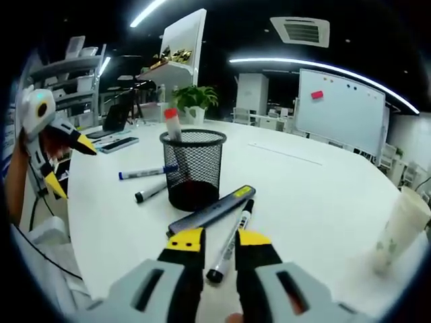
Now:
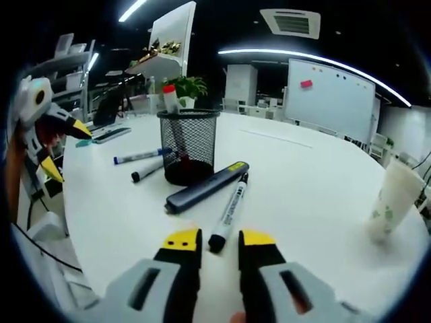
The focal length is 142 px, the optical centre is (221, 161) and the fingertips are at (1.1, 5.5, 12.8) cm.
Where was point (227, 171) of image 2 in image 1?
[232, 197]
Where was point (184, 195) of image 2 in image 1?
[187, 223]
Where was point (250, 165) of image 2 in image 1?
[257, 188]
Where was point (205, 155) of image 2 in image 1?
[210, 181]
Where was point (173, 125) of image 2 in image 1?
[176, 152]
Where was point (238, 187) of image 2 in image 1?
[242, 217]
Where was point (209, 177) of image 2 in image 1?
[213, 203]
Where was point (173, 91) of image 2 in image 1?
[175, 115]
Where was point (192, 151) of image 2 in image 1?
[196, 176]
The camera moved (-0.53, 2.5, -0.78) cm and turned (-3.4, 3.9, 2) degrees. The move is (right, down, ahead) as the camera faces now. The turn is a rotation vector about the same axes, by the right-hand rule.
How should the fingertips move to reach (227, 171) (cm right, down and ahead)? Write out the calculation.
Match in image 1: (232, 197)
Lens distortion: small
With the camera's turn undone = (232, 197) rotated by (3.4, -3.9, -2) degrees = (223, 188)
Parallax in y = 188 - 171 = 17 px
Pixels from centre = 188 - 161 = 27 px
Depth = (focal length · move down - pixels from centre · move ahead) / parallax = (142 · 2.5 - 27 · (-0.78)) / 17 = (355 - (-21.06)) / 17 = 376.06 / 17 = 22.1 cm
Right of the camera = (x - centre x) · depth / focal length = (227 - 221) · 22.1 / 142 = 0.9 cm
Down from the camera = (y - centre y) · depth / focal length = (171 - 161) · 22.1 / 142 = 1.6 cm
From the fingertips = (right, down, depth) - fingertips = (0.9, 1.6, 22.1) - (1.1, 5.5, 12.8) = (-0.2, -3.9, 9.3) cm
Is that point where the fingertips would close? no
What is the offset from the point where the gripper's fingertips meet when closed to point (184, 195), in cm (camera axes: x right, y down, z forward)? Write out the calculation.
Match in image 1: (187, 223)
Lens distortion: too large to triangulate
Depth by eye ≈ 15.6 cm
Right of the camera ≈ -4.2 cm
Down from the camera ≈ 3.9 cm
From the fingertips = (right, down, depth) - fingertips = (-4.2, 3.9, 15.6) - (1.1, 5.5, 12.8) = (-5.3, -1.6, 2.8) cm
Is that point where the fingertips would close? no
